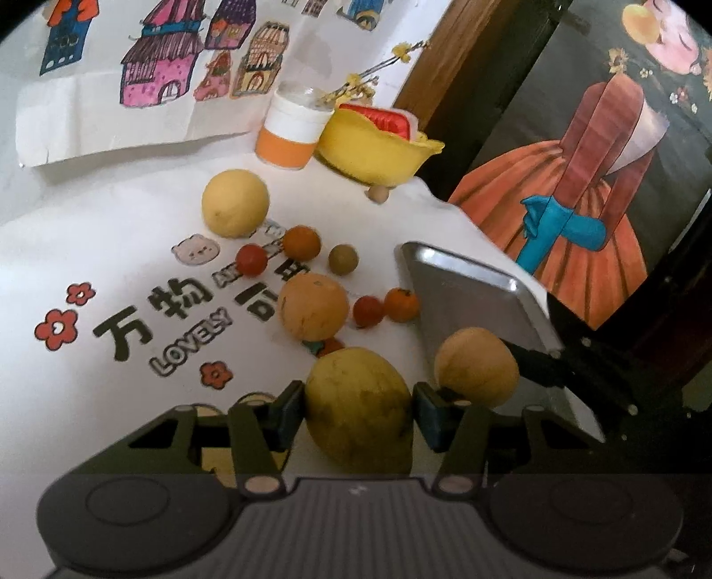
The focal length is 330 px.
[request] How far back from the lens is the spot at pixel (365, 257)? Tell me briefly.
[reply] Looks like 329 mm.
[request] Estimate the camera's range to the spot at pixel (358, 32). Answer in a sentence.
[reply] It's 385 mm away.
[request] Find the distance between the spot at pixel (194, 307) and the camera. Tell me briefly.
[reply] Looks like 194 mm.
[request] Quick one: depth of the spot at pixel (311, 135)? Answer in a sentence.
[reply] The spot at pixel (311, 135) sits about 373 mm away.
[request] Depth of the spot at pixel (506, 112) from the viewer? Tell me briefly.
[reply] Approximately 630 mm.
